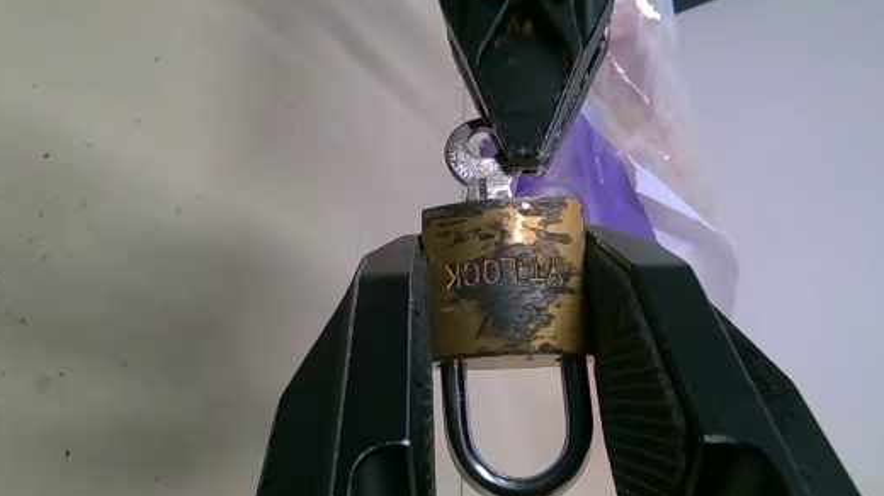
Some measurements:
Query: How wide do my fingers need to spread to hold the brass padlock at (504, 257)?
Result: 2.1 centimetres.
